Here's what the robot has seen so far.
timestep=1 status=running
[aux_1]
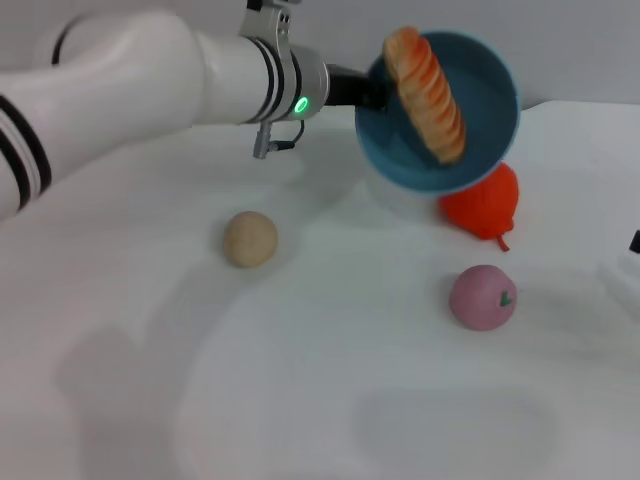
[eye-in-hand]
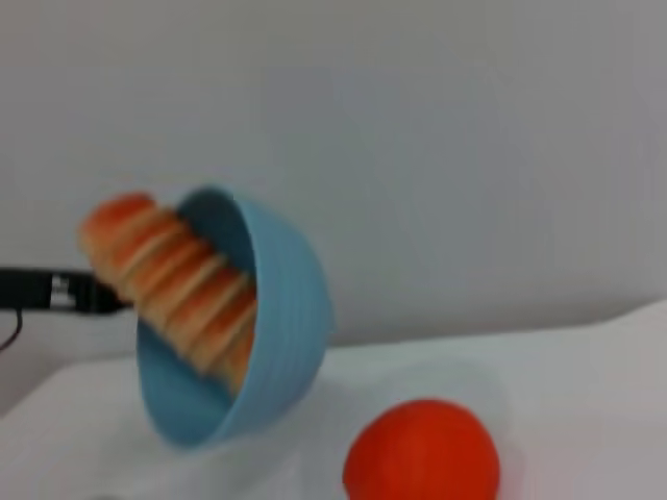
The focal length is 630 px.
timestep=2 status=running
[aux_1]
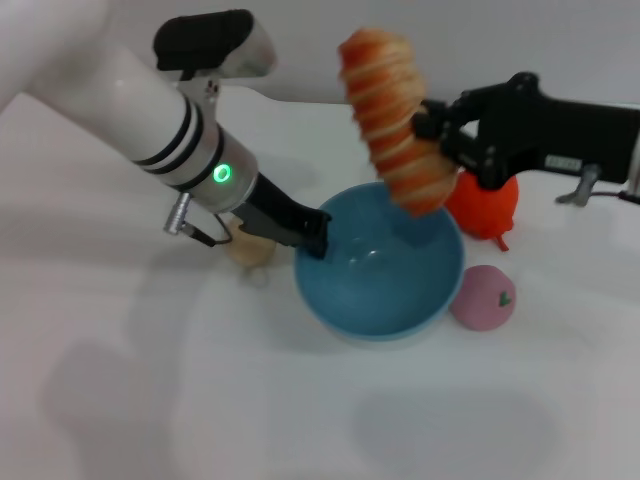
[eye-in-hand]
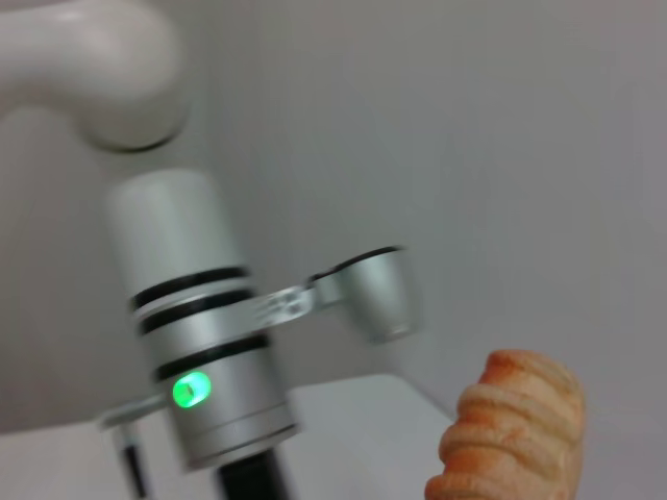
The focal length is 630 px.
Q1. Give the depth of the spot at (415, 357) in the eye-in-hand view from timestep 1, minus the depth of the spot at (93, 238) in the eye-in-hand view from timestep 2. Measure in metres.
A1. -0.377

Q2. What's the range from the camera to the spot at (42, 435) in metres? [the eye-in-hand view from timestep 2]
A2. 0.687

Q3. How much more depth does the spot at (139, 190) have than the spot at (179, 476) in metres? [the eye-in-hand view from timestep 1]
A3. 0.098

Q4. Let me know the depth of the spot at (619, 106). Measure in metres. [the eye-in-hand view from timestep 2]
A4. 0.477

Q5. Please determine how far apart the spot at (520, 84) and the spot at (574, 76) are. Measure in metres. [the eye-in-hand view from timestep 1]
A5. 0.035

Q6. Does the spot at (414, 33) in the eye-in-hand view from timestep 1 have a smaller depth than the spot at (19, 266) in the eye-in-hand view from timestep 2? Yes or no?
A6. Yes

